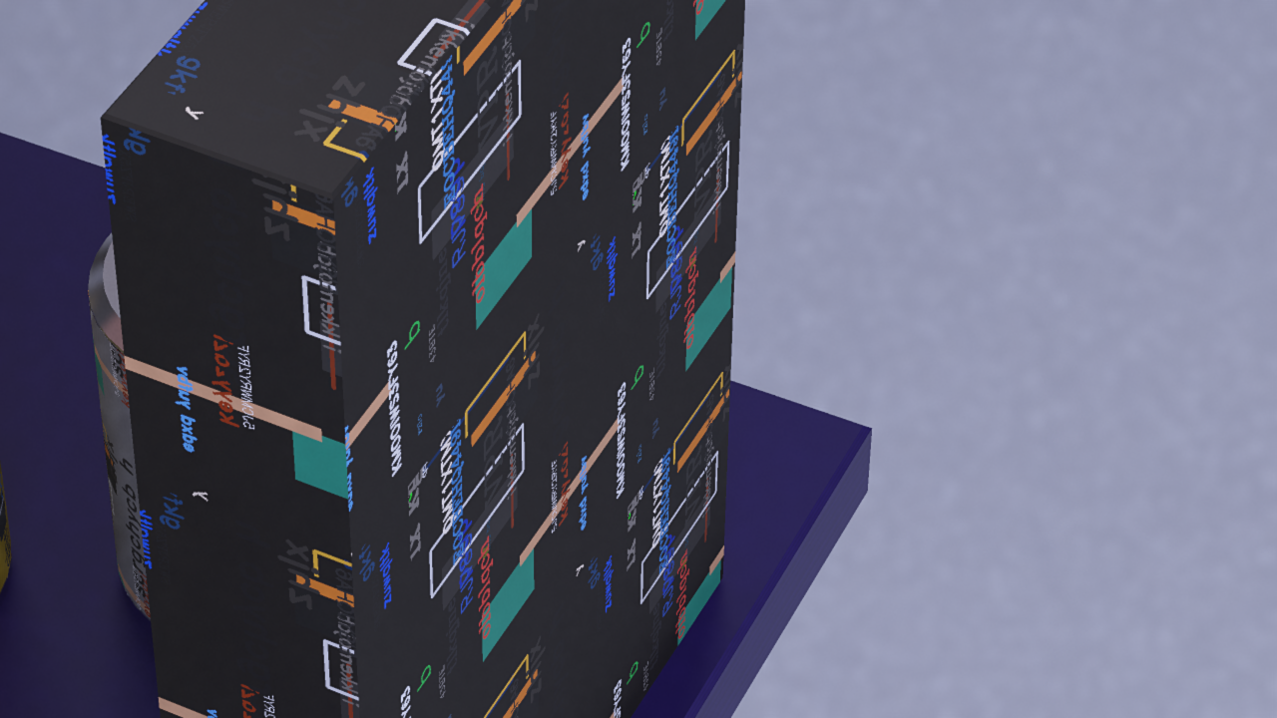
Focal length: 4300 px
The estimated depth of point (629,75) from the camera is 97.3 centimetres.
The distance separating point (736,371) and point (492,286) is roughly 153.2 centimetres.
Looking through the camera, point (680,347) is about 107.4 centimetres away.
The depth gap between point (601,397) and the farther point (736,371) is 143.7 centimetres.
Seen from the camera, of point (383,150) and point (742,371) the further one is point (742,371).
